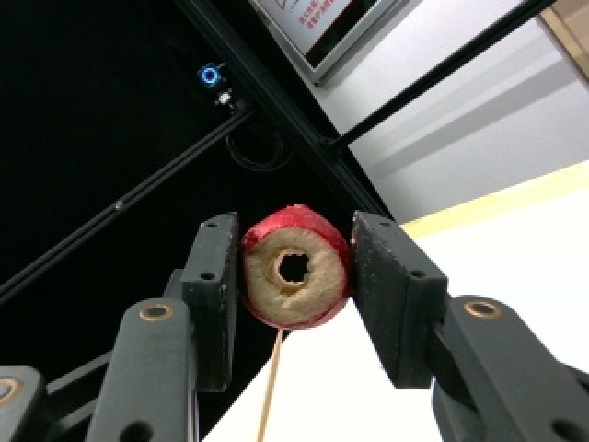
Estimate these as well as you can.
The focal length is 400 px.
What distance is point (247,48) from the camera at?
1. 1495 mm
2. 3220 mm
1. 1495 mm
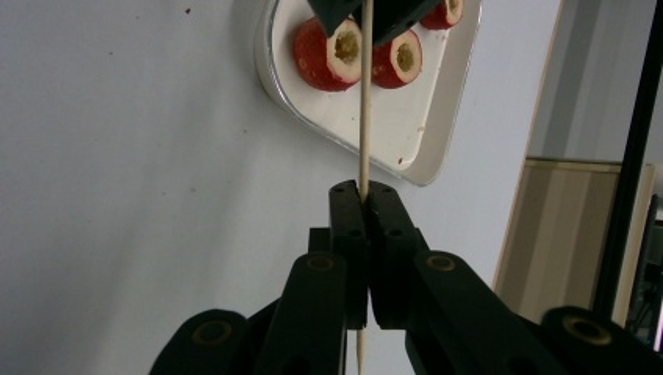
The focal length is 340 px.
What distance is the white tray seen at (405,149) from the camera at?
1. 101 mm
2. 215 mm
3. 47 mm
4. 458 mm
2. 215 mm
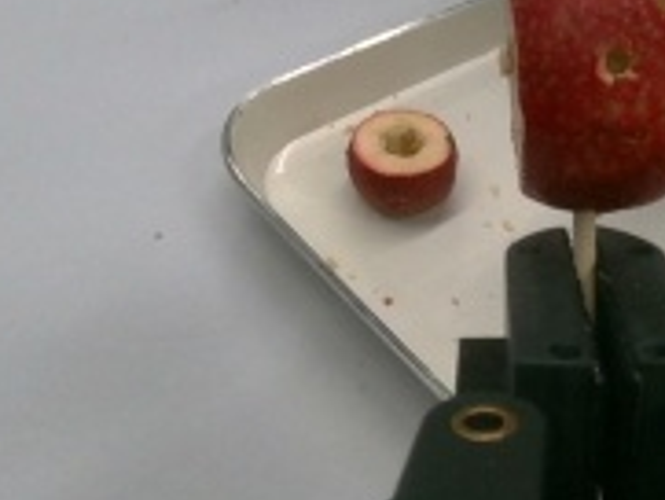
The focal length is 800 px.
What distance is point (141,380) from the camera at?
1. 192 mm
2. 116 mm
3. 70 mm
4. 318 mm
1. 192 mm
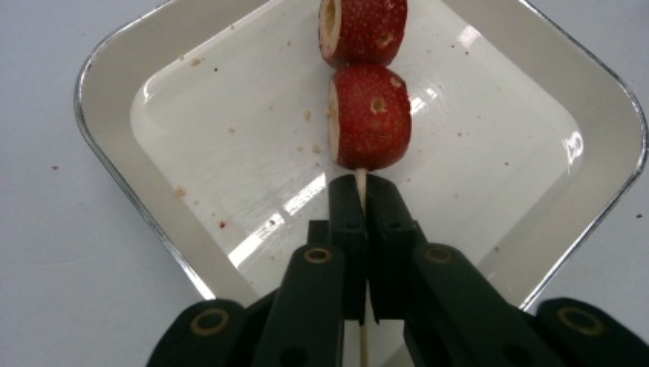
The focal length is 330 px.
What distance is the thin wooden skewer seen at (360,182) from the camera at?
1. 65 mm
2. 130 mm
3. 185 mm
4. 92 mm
4. 92 mm
